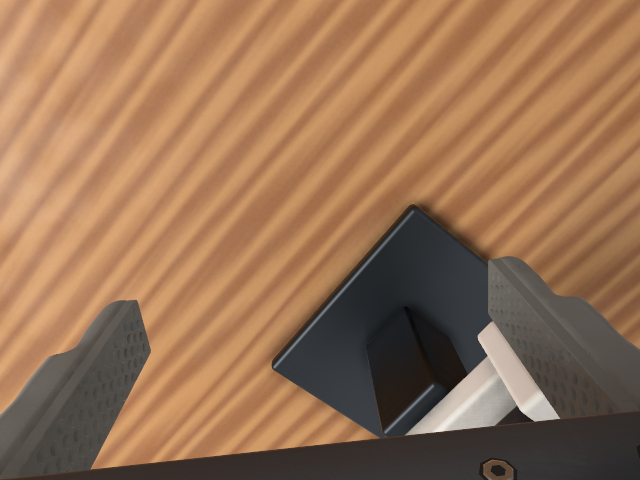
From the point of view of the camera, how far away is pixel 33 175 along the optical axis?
1.074 ft

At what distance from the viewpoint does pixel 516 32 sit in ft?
0.998

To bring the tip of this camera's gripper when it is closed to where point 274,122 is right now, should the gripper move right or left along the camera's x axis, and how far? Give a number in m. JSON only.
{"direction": "left", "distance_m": 0.027}

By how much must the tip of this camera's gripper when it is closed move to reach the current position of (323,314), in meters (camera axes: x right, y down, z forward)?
(0.004, 0.031, 0.193)

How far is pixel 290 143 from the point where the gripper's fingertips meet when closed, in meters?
0.183

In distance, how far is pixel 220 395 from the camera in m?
0.391

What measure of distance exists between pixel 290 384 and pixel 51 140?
239mm

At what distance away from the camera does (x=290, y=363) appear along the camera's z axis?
14.51 inches

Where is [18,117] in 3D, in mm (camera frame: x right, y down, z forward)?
(-188, -76, 314)

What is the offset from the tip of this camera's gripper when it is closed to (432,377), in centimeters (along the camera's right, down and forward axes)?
(6.3, 5.4, 11.3)

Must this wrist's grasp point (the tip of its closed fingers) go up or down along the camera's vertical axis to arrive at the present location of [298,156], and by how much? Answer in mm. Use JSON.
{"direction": "up", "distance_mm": 76}

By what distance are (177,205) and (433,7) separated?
0.665 ft

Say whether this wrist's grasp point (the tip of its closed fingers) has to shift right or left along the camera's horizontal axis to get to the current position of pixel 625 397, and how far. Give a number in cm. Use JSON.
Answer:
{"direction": "right", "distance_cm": 5.9}

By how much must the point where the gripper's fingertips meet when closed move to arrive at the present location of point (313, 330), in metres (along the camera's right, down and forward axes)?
(-0.003, 0.043, 0.197)

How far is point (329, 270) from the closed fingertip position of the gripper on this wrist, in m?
0.194

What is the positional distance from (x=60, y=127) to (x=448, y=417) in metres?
0.287

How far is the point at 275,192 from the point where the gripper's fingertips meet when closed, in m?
0.183

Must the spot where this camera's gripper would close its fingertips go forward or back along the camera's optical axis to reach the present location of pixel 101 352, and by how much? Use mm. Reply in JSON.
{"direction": "back", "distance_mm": 31}

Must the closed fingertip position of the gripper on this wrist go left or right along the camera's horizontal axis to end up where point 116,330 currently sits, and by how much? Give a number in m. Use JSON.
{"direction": "left", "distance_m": 0.056}

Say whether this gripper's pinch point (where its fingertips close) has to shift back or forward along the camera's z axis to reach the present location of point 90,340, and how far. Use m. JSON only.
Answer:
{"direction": "back", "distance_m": 0.026}
